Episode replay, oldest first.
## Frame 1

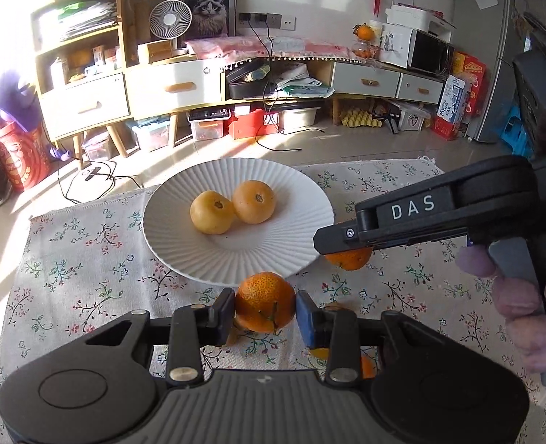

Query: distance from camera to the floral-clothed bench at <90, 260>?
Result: 25.6 cm
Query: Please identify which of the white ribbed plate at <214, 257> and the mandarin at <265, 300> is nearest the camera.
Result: the mandarin
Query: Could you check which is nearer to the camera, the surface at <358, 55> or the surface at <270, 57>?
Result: the surface at <270, 57>
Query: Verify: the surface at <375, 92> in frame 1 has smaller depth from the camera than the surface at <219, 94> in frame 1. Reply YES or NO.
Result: NO
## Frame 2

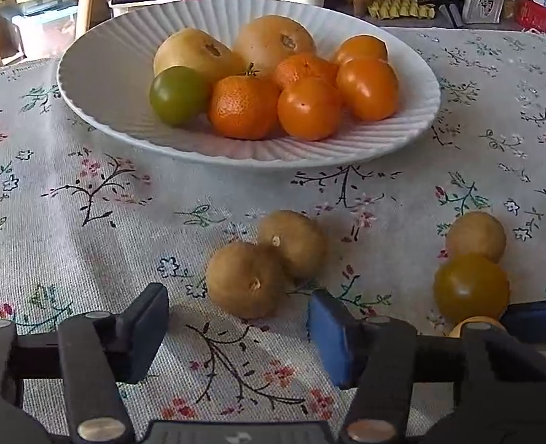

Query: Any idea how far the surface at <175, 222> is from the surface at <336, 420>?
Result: 10.3 cm
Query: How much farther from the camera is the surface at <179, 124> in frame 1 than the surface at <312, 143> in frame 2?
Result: 88.9 cm
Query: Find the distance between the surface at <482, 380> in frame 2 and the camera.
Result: 7.3 cm
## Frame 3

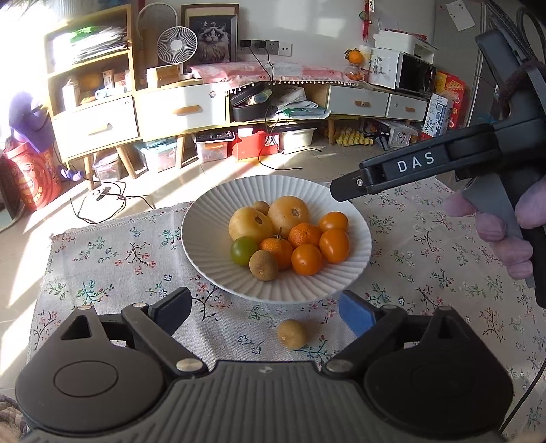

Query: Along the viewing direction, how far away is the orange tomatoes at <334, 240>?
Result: 24.3 cm
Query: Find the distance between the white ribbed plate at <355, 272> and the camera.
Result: 22.5 cm
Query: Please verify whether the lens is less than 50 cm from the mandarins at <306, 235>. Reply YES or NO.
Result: YES
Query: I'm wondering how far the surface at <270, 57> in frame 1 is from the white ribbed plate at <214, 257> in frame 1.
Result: 102.4 cm
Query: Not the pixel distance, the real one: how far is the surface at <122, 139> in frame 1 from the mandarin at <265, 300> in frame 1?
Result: 118.0 cm
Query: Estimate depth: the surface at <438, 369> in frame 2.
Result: 9.3 cm
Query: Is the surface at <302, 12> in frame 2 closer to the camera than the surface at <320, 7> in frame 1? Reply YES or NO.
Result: YES
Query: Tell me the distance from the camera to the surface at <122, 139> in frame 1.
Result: 102.6 cm
